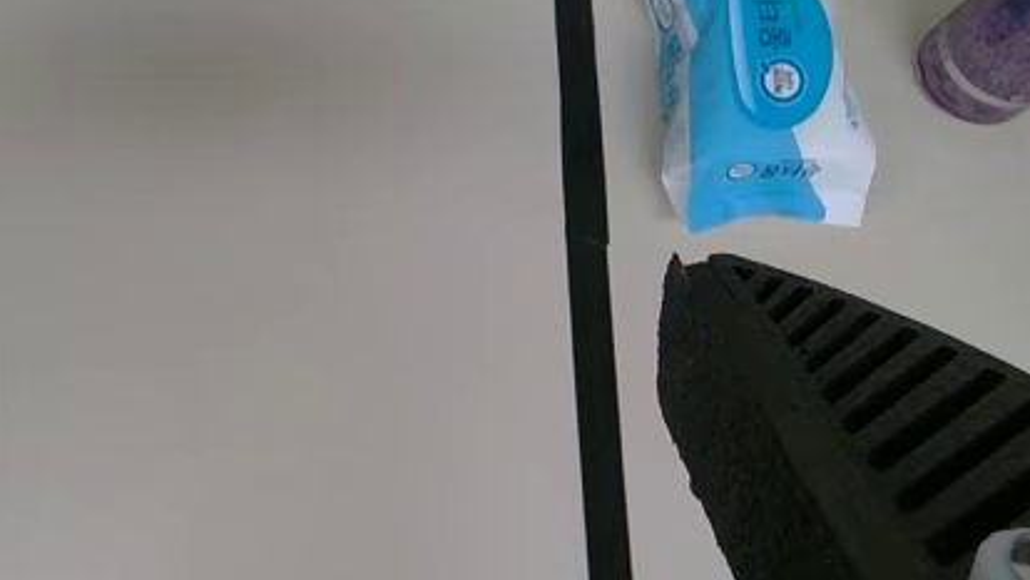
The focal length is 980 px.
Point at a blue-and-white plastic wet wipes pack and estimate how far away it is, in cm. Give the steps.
Position in the image: (767, 138)
Opposite edges: (661, 80), (839, 64)
Size in the image = √((839 − 661)² + (80 − 64)²) = 179 px
Physical size ≈ 7.6 cm
Depth = focal length × physical size ÷ size in the image = 980 × 7.6 ÷ 179 = 41.6 cm
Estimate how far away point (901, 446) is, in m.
0.081
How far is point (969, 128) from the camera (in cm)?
46.9
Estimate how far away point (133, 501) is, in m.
0.398
